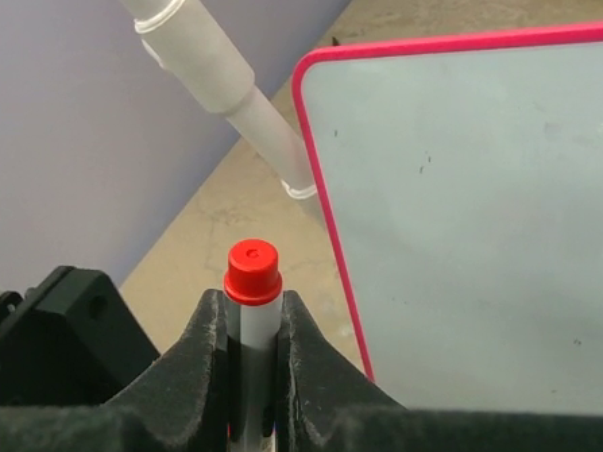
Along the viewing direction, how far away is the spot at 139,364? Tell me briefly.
Estimated at 18.3 cm.
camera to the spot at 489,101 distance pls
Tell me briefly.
26.1 cm, roughly.
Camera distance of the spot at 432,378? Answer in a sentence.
I'd say 38.3 cm.
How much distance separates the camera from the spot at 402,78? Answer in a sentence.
That's 28.1 cm.
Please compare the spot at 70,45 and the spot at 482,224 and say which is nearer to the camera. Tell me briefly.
The spot at 482,224, I think.
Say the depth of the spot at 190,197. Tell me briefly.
Roughly 78.5 cm.
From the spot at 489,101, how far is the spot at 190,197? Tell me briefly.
approx 57.3 cm
